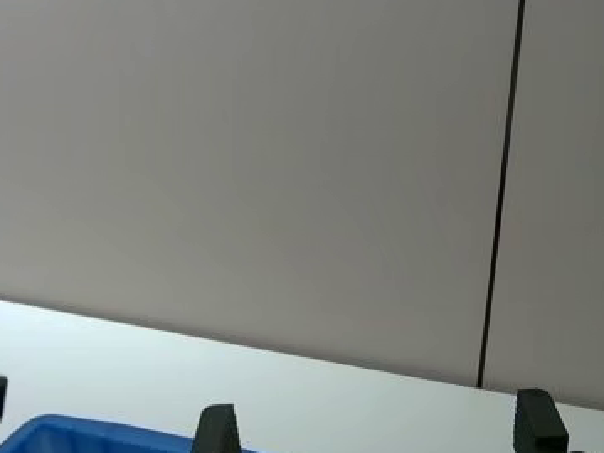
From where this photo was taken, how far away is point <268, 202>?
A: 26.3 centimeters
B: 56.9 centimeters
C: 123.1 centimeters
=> B
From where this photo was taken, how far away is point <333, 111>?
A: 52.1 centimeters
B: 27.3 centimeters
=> A
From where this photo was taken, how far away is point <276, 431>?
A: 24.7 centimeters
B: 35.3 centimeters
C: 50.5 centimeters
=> C
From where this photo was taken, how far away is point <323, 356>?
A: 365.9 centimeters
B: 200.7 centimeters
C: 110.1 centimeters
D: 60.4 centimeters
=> D
